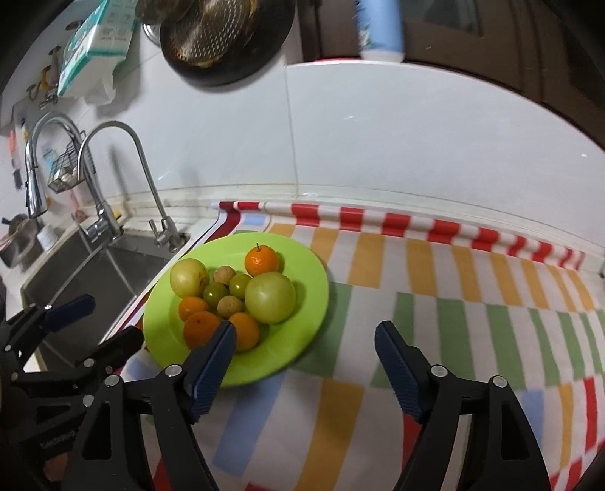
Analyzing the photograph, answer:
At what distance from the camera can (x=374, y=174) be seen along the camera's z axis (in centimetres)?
30.3

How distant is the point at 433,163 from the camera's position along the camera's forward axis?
26.2 cm

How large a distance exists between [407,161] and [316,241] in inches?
6.83

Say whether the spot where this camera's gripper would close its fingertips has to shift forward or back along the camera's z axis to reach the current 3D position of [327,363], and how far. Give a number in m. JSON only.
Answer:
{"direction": "forward", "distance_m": 0.064}

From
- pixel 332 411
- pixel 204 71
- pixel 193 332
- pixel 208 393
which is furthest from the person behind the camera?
pixel 204 71

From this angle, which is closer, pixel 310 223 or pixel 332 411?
pixel 332 411

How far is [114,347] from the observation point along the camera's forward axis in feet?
0.31

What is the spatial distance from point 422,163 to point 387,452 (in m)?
0.33

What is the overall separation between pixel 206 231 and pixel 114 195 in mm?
449

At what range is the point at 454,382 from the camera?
6.1 cm

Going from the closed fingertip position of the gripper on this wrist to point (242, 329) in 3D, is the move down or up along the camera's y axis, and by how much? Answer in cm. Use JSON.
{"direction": "down", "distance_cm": 2.4}

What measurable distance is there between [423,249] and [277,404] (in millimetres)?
269

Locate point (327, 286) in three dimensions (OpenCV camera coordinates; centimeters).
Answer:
(2.2, 2.8, 23.8)

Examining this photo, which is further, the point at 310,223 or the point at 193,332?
the point at 310,223

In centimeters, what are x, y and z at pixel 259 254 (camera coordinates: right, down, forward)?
(-5.3, -0.6, 26.0)

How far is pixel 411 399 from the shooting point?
6.5cm

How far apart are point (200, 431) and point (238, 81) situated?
0.42 metres

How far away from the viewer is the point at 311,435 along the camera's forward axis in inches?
5.66

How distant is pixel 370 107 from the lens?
0.795ft

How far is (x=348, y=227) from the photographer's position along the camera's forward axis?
346mm

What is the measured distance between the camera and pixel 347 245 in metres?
0.32

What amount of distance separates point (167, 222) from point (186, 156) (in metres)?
0.13

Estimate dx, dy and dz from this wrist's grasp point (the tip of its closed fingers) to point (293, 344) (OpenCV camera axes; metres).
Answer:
(-0.011, 0.037, 0.065)

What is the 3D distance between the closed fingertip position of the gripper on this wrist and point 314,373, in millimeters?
86

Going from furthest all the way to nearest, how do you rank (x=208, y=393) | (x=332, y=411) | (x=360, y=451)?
(x=332, y=411) → (x=360, y=451) → (x=208, y=393)

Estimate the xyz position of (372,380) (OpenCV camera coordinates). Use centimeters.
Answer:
(5.7, 10.4, 17.6)

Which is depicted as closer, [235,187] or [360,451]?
[360,451]
